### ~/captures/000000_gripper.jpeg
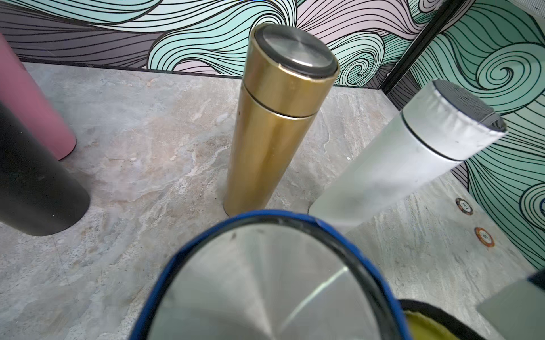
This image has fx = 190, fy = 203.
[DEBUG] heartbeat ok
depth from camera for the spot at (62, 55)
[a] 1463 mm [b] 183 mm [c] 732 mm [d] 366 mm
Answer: [d]
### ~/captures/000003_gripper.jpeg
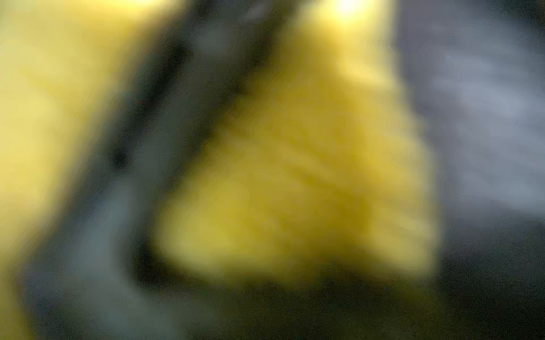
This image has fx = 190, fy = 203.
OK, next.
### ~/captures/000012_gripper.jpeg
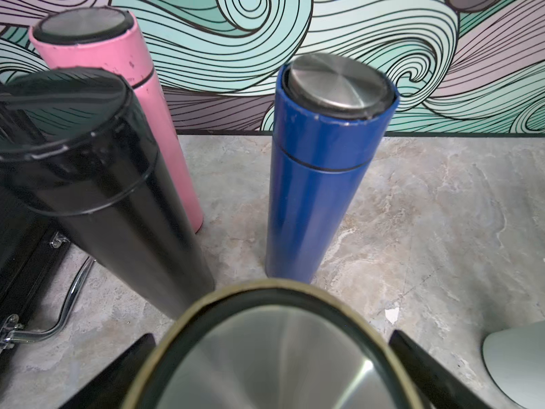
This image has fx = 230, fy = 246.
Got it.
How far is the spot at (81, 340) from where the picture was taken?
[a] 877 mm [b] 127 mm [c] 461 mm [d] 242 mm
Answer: [d]
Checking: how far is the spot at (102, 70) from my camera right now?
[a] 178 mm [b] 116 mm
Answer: [b]
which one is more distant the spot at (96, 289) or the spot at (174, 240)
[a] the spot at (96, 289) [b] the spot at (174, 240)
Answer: [a]
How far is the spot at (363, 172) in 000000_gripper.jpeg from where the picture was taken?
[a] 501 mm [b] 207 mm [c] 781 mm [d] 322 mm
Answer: [b]
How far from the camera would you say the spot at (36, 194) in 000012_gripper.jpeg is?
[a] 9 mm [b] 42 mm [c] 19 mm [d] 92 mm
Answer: [d]
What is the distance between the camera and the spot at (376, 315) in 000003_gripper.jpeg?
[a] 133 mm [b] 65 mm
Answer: [b]
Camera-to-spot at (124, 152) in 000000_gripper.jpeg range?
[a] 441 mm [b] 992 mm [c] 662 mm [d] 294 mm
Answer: [d]
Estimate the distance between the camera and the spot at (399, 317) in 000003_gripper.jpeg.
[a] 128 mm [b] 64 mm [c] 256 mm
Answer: [b]
